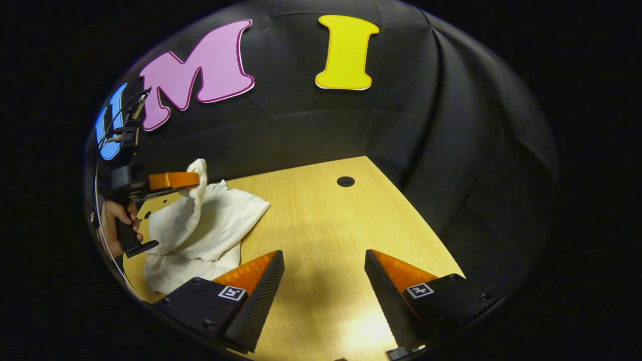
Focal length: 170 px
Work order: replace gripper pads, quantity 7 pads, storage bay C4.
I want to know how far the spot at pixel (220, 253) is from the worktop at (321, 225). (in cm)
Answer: 24.1 cm.
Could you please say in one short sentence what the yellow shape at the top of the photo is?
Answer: It is a yellow letter I.
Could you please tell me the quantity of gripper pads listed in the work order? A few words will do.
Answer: 7 pads
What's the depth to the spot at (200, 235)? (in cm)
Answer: 30.0 cm.
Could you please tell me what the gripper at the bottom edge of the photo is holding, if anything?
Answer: Nothing; its jaws are empty
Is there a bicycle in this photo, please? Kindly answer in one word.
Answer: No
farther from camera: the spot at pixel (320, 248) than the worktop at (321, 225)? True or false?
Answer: False.
